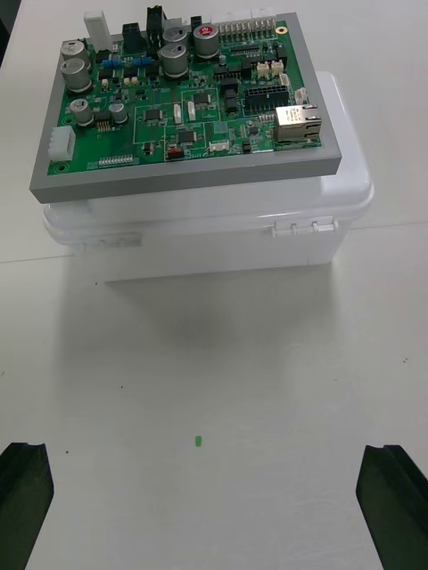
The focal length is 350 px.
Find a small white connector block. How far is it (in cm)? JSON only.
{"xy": [61, 145], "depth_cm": 22.0}
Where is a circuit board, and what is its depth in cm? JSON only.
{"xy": [138, 139], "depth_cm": 22.7}
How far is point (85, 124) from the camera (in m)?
0.234
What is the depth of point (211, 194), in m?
0.237
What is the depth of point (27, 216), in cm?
40.6
